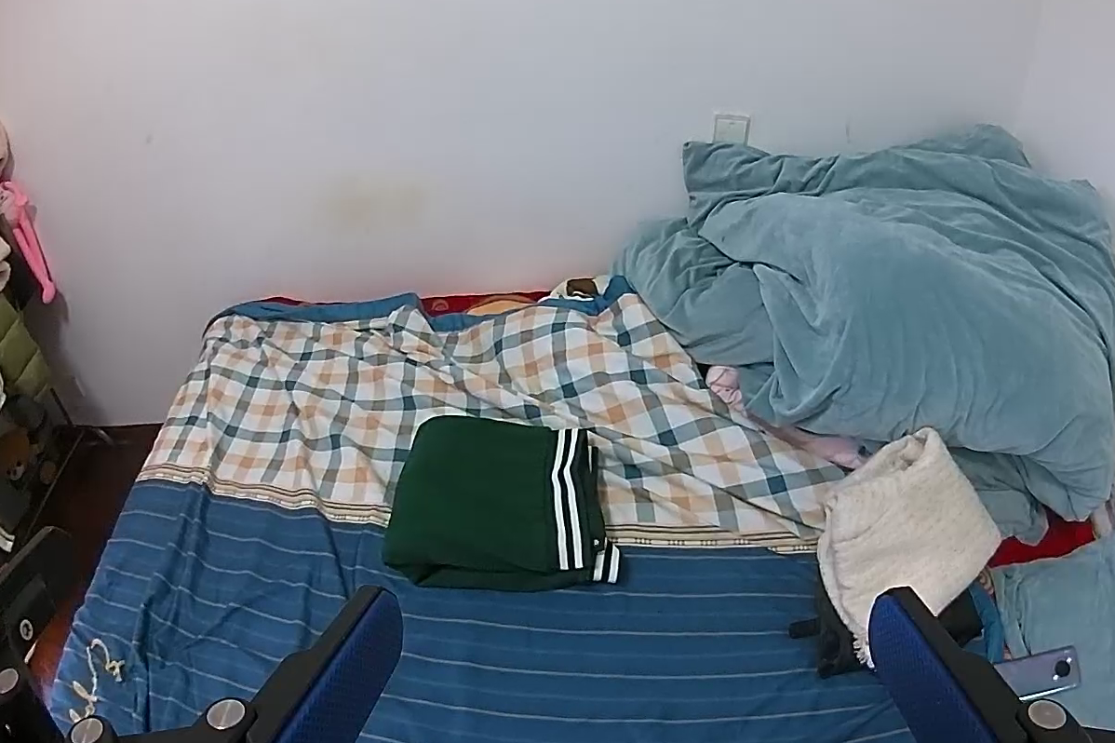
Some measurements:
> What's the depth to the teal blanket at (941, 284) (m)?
Close to 0.891 metres.
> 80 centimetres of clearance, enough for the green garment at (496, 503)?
yes
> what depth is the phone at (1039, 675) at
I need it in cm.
Its depth is about 78.0 centimetres.
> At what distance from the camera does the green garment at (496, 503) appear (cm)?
97.9 centimetres from the camera.
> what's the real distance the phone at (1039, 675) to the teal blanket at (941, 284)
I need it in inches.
About 29.1 inches.
